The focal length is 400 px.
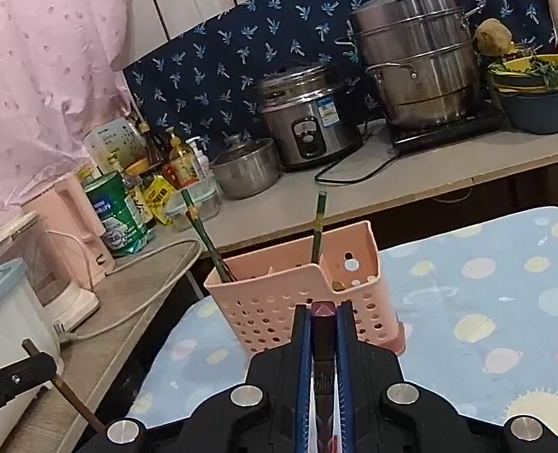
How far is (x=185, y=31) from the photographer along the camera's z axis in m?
1.313

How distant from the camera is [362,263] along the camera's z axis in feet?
1.421

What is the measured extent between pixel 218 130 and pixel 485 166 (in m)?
0.968

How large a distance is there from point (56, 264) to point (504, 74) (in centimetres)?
101.7

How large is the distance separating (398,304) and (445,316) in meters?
0.072

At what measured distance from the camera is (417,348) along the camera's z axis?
414 mm

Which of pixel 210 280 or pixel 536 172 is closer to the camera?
pixel 210 280

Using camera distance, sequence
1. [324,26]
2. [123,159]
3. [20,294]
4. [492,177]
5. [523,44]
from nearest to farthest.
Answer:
[20,294] < [492,177] < [523,44] < [324,26] < [123,159]

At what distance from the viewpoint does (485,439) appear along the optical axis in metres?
0.063

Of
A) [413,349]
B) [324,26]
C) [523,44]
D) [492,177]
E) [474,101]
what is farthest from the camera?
[324,26]

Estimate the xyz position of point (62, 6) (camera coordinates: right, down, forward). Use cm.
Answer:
(-70.2, -67.4, 98.0)

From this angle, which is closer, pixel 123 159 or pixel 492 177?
pixel 492 177

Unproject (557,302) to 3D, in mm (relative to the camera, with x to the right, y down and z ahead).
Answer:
(309, 88, 363)

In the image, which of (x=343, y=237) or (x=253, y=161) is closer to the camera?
(x=343, y=237)

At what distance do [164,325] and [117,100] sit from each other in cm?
93.2

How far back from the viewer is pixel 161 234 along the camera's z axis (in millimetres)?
1063

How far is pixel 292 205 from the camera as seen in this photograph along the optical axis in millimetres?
882

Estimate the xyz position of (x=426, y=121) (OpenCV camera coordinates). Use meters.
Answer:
(0.340, -0.245, 0.865)

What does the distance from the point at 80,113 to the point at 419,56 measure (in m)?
1.008

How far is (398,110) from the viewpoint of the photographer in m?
0.890

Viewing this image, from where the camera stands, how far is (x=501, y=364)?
33.7 centimetres

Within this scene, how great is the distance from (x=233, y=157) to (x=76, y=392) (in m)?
0.700

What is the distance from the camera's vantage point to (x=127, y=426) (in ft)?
0.223
